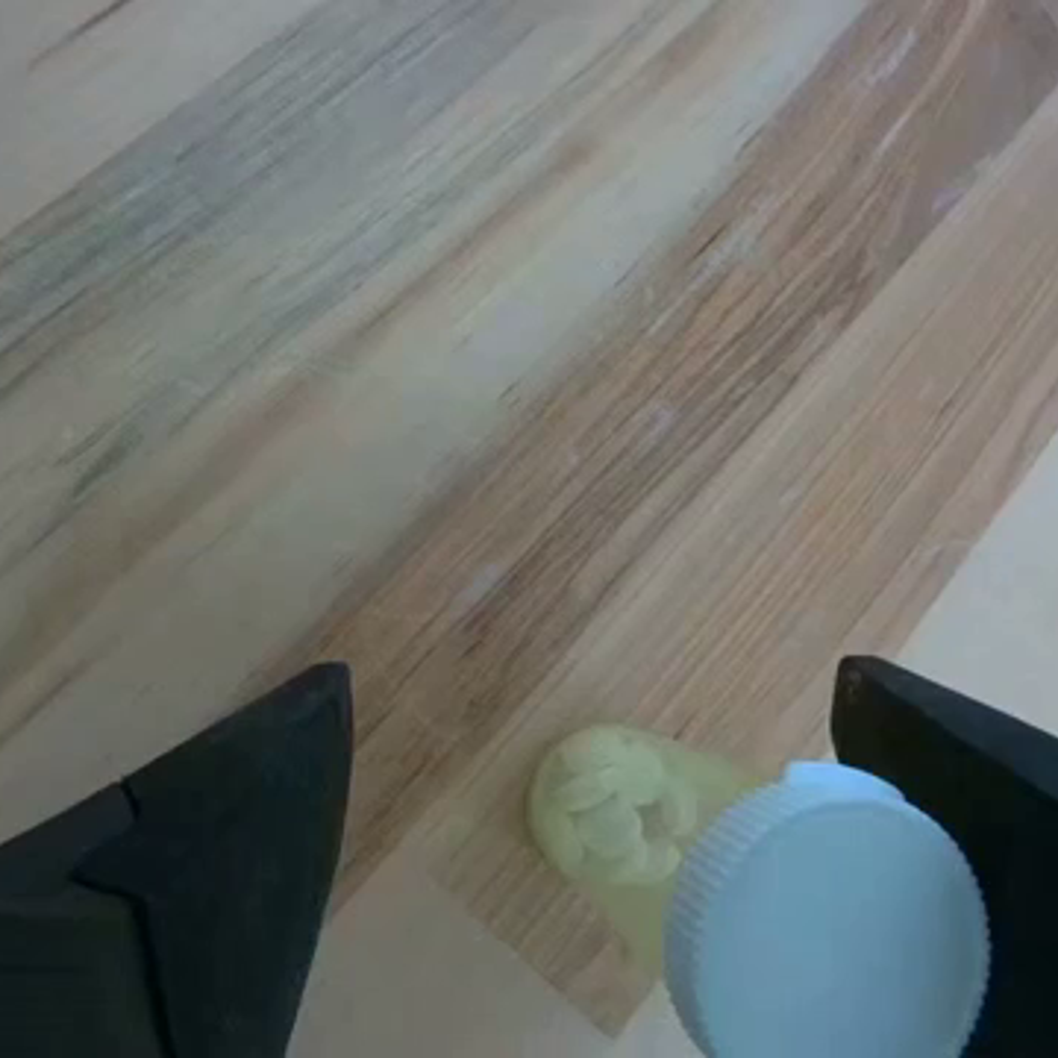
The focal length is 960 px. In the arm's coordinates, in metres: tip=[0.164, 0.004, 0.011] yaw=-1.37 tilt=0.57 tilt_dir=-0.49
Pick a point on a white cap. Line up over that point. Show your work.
White cap: pixel (827, 915)
Where the gripper would land: (515, 690)
Offset right in the picture ≈ -0.004 m
Offset up in the picture ≈ -0.011 m
Picture right, in the arm's axes = (cos(yaw), sin(yaw)) = (cos(-1.37), sin(-1.37)) = (0.199, -0.980)
Picture up, in the arm's axes = (-sin(yaw), cos(yaw)) = (0.980, 0.199)
Move = offset right × picture right + offset up × picture up = -0.004 × (0.199, -0.980) + (-0.011) × (0.980, 0.199) = (-0.012, 0.002) m
New position = tip + move = (0.164, 0.004) + (-0.012, 0.002) = (0.152, 0.006) m
Length of the move = √((-0.012)² + 0.002²) = 0.012 m
Already lined up (within 0.02 m)? 0.012 < 0.02, so yes
